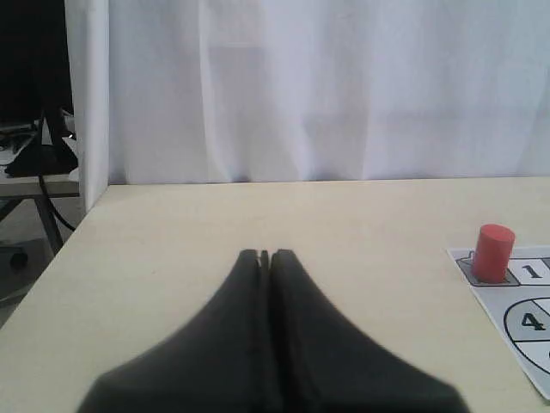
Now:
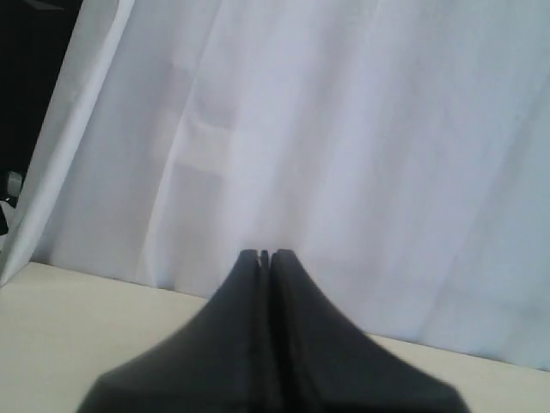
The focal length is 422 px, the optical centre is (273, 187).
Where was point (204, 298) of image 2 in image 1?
[280, 183]
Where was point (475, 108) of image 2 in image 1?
out of view
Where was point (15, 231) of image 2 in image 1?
[83, 161]
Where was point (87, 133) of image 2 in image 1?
[113, 40]
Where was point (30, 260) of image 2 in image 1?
[108, 183]
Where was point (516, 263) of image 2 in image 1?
out of view
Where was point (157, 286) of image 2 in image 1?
[231, 180]
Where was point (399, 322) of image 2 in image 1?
[495, 159]
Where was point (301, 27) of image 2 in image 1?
out of view
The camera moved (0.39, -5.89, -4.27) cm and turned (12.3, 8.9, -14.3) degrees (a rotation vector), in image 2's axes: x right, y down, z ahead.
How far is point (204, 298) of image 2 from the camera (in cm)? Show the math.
In image 1: (280, 183)
Lens distortion: small
Without the rotation = (280, 183) rotated by (-12.3, -8.9, 14.3) degrees = (203, 268)
Shift in y = 268 - 298 = -30 px
Pixels from centre = 268 - 187 = 81 px
Depth = (focal length × move down - pixels from centre × move ahead) / shift = (422 × (-5.89) - 81 × (-4.27)) / (-30) = (-2485.58 - (-345.87)) / (-30) = -2139.71 / (-30) = 71.3 cm
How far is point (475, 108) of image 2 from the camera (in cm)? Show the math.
In image 1: out of view, so can't triangulate
Depth by eye ≈ 68.8 cm
